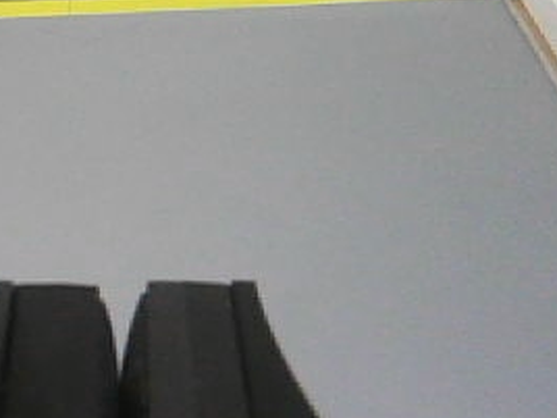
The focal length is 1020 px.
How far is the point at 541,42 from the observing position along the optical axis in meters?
1.716

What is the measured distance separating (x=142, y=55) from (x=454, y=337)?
0.702 meters

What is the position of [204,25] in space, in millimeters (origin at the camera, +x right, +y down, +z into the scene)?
(-123, -310, 1734)

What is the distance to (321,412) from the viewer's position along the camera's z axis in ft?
3.848

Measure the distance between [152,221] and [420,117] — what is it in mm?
449

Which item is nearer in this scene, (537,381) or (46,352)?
(46,352)

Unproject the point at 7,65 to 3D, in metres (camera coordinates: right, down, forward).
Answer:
(-0.441, -0.232, 1.631)

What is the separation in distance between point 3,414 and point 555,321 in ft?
4.067

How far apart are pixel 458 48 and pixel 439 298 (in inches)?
21.61

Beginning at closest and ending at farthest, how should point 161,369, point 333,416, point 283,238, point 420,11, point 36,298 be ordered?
point 161,369 < point 36,298 < point 333,416 < point 283,238 < point 420,11

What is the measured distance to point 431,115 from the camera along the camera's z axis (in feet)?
5.167

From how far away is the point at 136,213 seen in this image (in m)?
1.391

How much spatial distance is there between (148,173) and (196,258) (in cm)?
18.1

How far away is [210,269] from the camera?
1.318m

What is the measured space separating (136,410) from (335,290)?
1202 mm

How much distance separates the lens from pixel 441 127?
155.4 centimetres

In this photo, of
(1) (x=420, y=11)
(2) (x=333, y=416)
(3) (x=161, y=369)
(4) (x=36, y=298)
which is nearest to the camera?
(3) (x=161, y=369)

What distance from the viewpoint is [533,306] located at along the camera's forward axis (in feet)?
4.288

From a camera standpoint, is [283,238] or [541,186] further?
[541,186]

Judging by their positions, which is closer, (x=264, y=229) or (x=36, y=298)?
(x=36, y=298)

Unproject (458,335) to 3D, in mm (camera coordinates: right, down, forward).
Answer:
(204, 144, 1267)

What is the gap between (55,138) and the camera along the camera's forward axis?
1498mm

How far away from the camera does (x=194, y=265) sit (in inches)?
52.01
